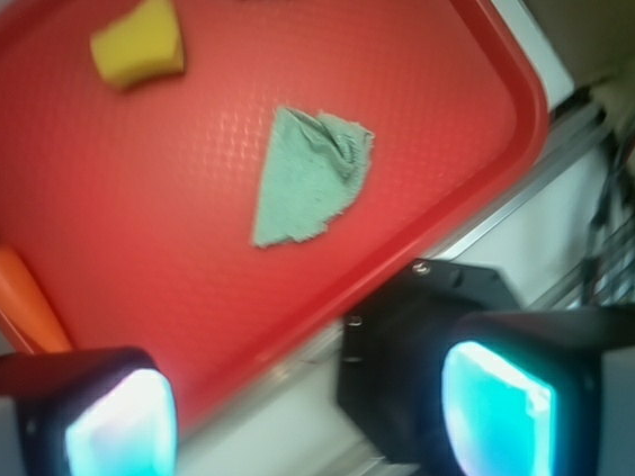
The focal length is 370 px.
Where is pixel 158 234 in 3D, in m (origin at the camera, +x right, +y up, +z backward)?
(-0.110, 0.002, -0.254)

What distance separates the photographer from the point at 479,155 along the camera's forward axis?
27.8 cm

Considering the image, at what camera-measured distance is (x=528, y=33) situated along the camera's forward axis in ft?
0.922

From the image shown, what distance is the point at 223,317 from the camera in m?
0.262

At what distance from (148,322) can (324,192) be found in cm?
15.3

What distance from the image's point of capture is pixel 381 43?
264 mm

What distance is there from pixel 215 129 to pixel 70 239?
0.126 metres

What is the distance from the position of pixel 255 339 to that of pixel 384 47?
23.0 cm

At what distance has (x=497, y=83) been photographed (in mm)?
277

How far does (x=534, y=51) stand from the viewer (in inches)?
11.11

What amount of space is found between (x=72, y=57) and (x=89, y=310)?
0.575 ft

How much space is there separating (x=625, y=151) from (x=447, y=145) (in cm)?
15.0

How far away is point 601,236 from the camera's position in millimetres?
289

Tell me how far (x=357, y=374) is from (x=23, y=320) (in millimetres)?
223

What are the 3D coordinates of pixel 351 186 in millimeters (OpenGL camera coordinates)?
(23, 35, -250)

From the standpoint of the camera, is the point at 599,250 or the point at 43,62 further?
the point at 599,250

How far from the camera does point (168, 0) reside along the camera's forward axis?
22.3 cm

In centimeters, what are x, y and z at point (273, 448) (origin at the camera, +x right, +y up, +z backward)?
(-3.3, -15.9, -27.4)

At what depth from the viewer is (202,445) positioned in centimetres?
26.6
